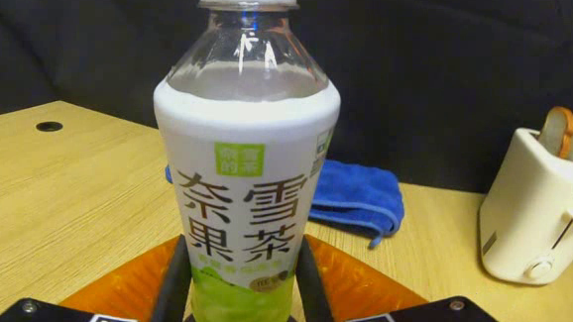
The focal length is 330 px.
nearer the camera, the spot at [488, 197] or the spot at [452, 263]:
the spot at [452, 263]
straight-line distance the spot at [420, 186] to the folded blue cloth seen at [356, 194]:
7.0 in
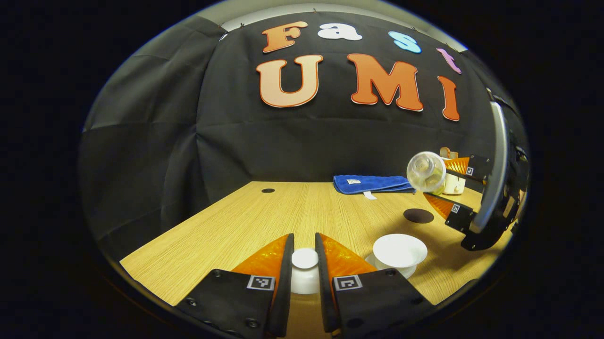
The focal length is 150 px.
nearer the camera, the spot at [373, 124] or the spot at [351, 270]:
the spot at [351, 270]
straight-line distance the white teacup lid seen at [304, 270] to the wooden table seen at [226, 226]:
12.2 in
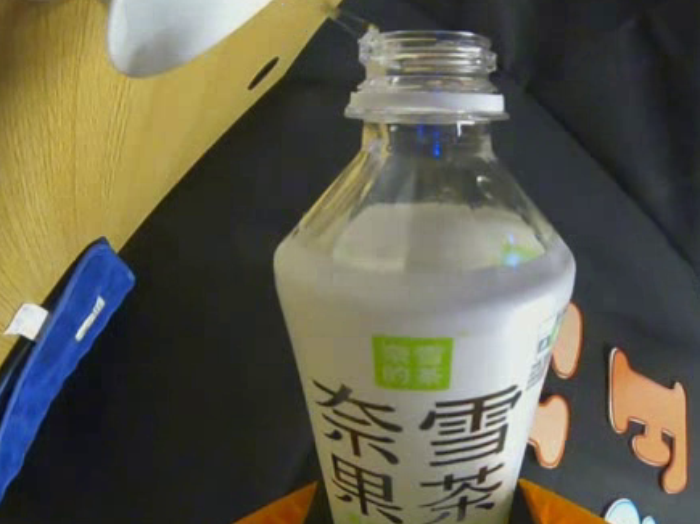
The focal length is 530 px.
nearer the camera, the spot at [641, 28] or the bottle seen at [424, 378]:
the bottle seen at [424, 378]
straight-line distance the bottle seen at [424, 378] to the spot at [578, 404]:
29.5 in
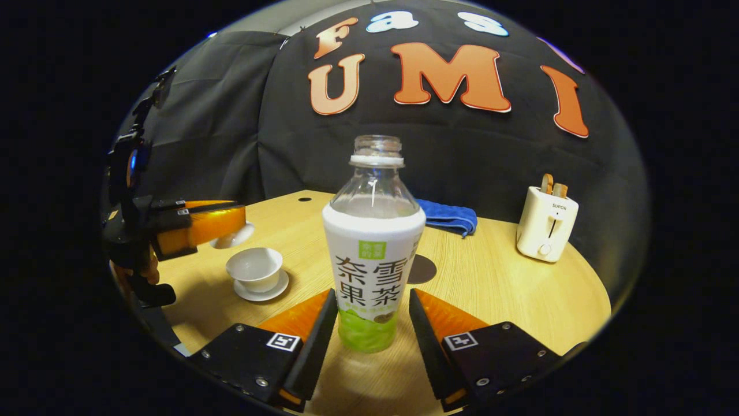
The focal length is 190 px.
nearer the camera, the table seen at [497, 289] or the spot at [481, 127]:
the table seen at [497, 289]
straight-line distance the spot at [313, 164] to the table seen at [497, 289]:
28.5 in
